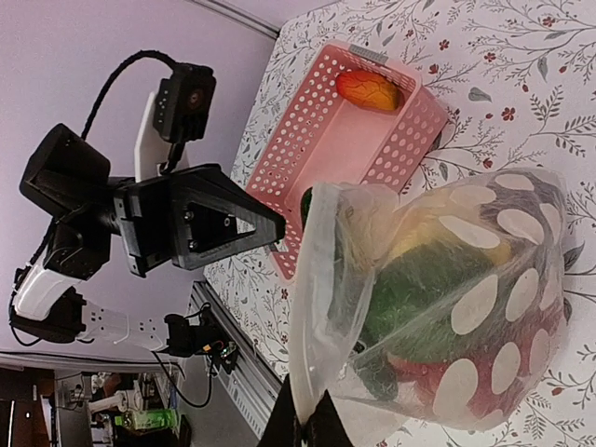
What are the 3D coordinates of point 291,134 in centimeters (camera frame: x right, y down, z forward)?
(-1.2, -13.7, 48.4)

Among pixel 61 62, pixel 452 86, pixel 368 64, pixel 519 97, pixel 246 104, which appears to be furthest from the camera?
pixel 246 104

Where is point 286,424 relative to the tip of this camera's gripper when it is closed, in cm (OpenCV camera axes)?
(-0.4, -0.5, -2.9)

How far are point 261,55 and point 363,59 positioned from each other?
527mm

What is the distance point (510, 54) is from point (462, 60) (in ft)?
0.21

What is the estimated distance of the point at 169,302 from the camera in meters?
0.84

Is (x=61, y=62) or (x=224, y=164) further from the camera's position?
(x=224, y=164)

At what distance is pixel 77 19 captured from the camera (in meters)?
0.50

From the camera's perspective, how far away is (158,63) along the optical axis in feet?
2.12

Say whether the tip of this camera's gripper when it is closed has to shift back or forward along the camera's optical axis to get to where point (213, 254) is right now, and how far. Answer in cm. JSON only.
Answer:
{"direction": "forward", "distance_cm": 11.7}

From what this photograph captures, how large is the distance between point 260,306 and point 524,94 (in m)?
0.53

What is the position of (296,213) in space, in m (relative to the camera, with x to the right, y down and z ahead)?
(-0.005, -0.014, 0.527)

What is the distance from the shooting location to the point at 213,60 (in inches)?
28.27

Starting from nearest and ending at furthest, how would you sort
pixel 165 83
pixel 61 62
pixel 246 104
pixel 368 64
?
pixel 165 83 < pixel 368 64 < pixel 61 62 < pixel 246 104

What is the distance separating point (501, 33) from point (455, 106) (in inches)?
4.52

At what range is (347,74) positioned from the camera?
0.42 m

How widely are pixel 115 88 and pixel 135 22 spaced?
169 mm

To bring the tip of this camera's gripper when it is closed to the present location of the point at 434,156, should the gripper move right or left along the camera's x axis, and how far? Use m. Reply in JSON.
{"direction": "right", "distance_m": 0.157}

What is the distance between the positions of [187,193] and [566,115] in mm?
345

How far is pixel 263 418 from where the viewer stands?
51.3 centimetres

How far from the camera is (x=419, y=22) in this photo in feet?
1.25

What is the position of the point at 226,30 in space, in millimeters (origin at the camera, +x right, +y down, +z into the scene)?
(-189, -498, 708)

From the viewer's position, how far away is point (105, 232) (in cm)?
26.5

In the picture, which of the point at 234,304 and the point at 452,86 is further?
the point at 234,304

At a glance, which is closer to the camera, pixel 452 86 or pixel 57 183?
pixel 57 183

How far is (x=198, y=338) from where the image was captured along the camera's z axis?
0.64 meters

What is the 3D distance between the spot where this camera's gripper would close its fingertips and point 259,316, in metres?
0.50
